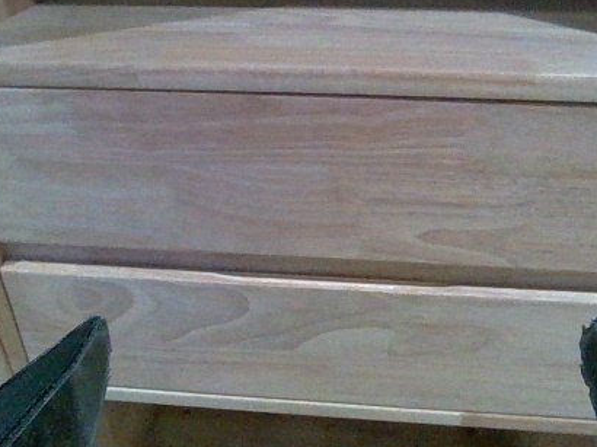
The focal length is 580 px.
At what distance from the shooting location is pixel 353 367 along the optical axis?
52.2cm

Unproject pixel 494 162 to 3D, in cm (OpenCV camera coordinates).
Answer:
(13.4, -4.2, 39.6)

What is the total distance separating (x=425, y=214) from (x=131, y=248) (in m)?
0.236

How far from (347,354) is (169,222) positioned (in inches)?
7.66

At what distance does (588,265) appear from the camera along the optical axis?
1.436ft

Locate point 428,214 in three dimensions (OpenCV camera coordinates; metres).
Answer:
(0.095, -0.007, 0.425)

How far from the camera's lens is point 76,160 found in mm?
427

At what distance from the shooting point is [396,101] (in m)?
0.377

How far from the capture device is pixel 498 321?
1.557 feet

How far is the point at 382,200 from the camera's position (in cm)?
42.1

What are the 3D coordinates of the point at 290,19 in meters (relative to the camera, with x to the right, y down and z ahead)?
(-0.007, -0.175, 0.492)

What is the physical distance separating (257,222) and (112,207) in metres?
0.113

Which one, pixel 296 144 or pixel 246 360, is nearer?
pixel 296 144

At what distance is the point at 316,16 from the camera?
49.7 cm

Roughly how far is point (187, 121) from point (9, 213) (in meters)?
0.179

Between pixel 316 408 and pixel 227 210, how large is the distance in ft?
0.754

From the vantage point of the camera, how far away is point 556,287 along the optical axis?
45.9 centimetres

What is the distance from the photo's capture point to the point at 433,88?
1.217ft

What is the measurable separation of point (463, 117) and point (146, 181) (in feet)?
0.758

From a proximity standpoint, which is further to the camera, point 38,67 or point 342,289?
point 342,289
